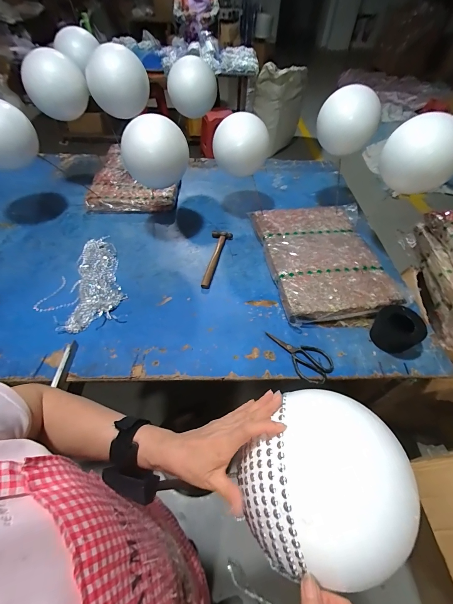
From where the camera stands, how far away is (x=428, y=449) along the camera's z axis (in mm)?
688

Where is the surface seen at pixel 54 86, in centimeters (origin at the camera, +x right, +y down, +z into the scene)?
(-67.9, -85.3, 109.3)

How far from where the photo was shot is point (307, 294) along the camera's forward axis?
798 millimetres

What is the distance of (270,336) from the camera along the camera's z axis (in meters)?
0.77

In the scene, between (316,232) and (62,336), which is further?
(316,232)

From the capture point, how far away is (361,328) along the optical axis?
0.80 meters

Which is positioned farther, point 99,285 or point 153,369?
point 99,285

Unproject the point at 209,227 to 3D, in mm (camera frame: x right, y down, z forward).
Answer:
(-68, -300, 1114)

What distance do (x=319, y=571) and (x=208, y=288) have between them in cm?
71.0

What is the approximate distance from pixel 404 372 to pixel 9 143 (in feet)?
5.05

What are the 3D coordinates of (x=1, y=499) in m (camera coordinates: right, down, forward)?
(-0.156, 0.138, 0.193)

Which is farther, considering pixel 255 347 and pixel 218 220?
pixel 218 220

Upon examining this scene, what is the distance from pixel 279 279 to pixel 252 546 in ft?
3.28

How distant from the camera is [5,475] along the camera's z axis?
0.20 m

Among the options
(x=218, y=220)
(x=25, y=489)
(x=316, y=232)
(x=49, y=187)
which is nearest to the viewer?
(x=25, y=489)

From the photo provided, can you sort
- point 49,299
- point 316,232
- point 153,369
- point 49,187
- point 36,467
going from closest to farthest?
1. point 36,467
2. point 153,369
3. point 49,299
4. point 316,232
5. point 49,187

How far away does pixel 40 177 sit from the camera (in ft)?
4.62

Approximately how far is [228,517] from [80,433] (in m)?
1.01

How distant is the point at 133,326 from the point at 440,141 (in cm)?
93.3

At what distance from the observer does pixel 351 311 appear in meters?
0.79

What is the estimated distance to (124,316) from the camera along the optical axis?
807 millimetres

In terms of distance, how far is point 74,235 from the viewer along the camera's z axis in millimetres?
1131

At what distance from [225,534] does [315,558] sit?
40.84 inches
